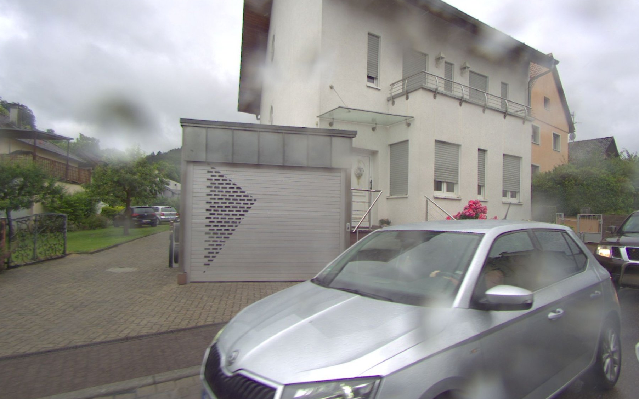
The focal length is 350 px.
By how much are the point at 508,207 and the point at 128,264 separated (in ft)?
36.6

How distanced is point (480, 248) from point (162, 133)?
21.0 feet

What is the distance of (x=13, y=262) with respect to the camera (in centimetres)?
774

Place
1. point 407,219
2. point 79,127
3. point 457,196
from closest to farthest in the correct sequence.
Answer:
point 407,219
point 457,196
point 79,127

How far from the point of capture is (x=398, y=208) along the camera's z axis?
960cm

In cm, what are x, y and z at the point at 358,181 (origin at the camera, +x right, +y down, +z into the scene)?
(109, -47, 986)

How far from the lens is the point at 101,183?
1616 centimetres

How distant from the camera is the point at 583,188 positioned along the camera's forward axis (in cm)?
1657

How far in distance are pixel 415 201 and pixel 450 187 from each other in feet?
5.03

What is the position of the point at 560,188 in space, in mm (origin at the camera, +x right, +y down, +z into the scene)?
(11708, -520, 17107)

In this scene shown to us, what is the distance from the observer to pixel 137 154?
16.4 m

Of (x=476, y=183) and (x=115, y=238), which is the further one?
(x=115, y=238)

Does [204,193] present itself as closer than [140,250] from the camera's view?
Yes

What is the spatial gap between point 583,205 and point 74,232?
22.4 metres

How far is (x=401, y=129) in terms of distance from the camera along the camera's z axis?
9626 mm

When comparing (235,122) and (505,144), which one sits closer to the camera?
(235,122)

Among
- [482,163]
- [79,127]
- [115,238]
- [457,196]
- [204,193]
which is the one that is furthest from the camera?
[79,127]

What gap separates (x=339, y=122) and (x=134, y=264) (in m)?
6.14

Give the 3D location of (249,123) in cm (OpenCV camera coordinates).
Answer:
(-146, -152, 729)

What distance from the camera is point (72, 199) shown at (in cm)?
2044

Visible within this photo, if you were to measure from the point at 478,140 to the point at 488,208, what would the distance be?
2.02 metres

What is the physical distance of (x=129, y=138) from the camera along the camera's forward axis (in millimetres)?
17341

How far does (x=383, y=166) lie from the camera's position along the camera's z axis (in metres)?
10.1
